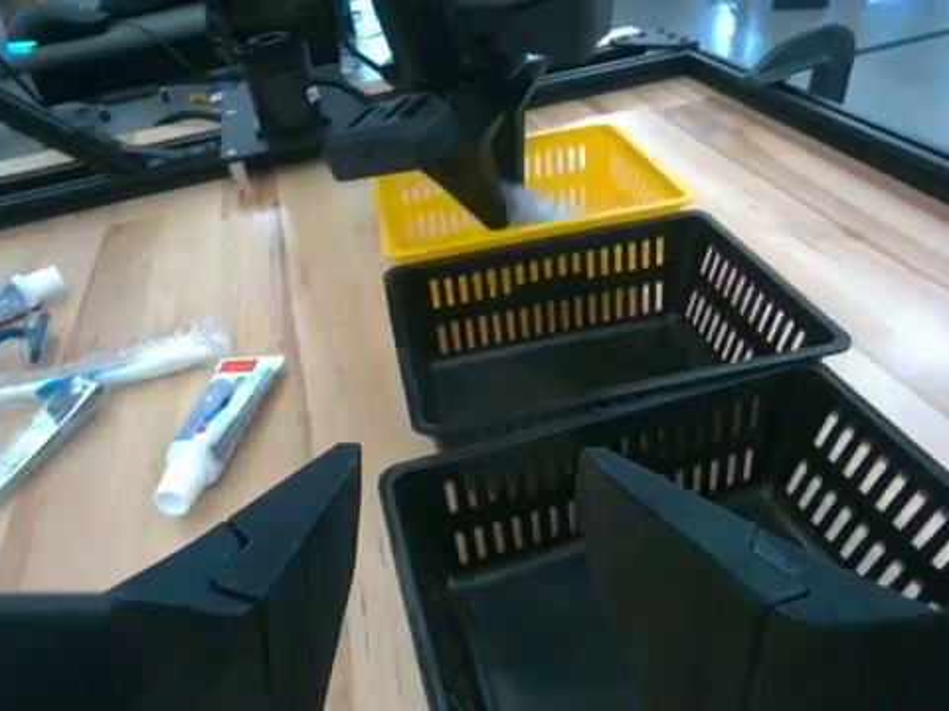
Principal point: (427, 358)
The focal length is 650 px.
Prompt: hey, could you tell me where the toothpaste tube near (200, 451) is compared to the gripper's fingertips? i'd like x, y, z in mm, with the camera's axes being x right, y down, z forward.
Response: -105, 21, 165

